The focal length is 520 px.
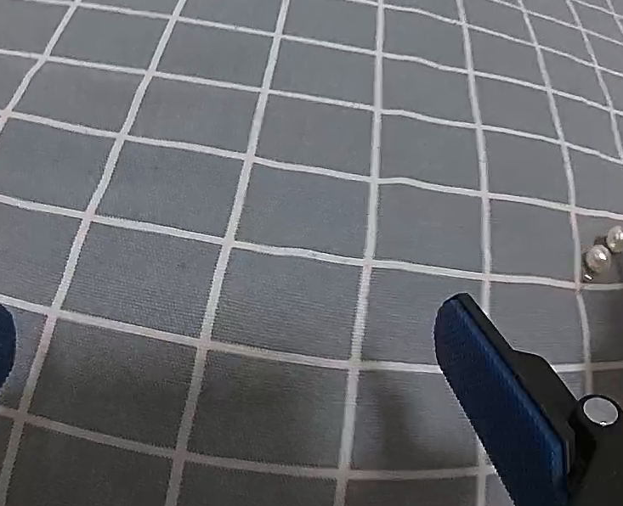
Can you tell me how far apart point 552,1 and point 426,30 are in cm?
13.1

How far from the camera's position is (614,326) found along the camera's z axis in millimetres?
200

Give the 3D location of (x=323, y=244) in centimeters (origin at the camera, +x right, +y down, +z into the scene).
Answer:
(0.4, -0.3, 18.8)

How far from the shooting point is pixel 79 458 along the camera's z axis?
0.453 ft

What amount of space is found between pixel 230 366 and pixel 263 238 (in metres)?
0.048

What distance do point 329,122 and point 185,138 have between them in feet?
0.198

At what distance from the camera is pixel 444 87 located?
9.36 inches

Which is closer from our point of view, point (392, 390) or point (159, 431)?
point (159, 431)

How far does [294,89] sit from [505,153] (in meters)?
0.101

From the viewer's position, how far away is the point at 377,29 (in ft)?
0.807

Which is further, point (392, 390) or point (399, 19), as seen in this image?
point (399, 19)

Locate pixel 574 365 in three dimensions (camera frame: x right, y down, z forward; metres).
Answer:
(0.107, 0.048, 0.189)

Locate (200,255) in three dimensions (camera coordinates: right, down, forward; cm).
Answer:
(-3.8, 0.1, 17.5)

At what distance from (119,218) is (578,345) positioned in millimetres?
186

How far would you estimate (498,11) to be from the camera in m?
0.280

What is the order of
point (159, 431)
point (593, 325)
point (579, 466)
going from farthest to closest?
point (593, 325), point (159, 431), point (579, 466)

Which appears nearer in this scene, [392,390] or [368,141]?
[392,390]

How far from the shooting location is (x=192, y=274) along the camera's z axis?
172 mm

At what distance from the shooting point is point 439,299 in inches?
7.47

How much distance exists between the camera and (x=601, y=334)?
0.648 ft

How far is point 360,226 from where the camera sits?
0.195m

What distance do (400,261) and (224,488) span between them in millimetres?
100

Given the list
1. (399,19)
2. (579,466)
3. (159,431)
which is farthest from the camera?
(399,19)
